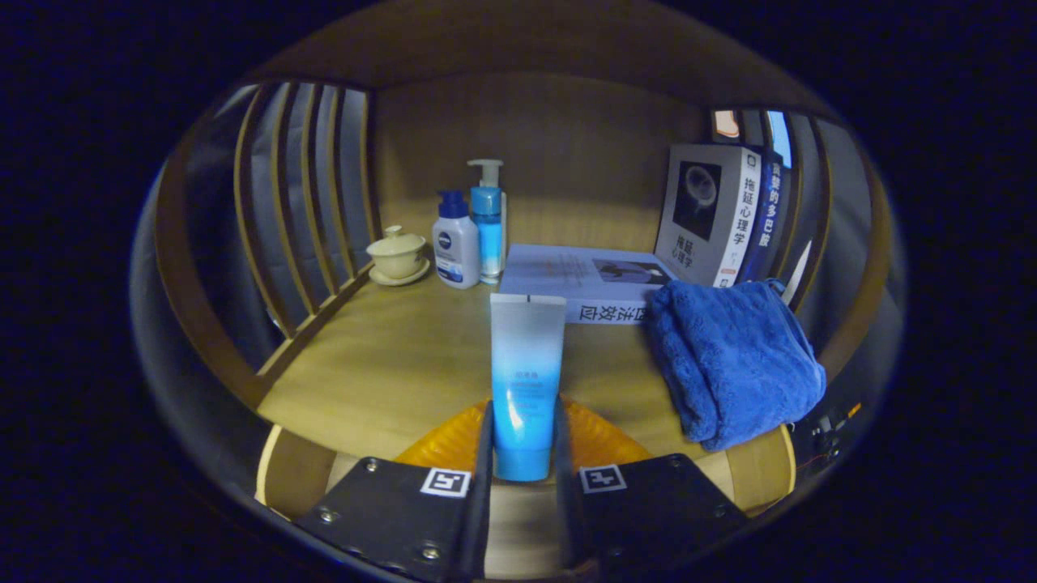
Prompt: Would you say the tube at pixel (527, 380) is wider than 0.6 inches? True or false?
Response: true

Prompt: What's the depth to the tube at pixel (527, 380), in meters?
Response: Depth: 0.12 meters.

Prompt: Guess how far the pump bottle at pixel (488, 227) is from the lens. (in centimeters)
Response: Estimated at 31 centimeters.

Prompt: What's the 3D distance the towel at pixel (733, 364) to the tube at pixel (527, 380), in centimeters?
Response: That's roughly 15 centimeters.

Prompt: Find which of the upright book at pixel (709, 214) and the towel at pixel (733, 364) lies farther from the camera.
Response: The upright book lies farther out.

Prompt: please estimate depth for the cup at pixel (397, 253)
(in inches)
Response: Maybe 12 inches.

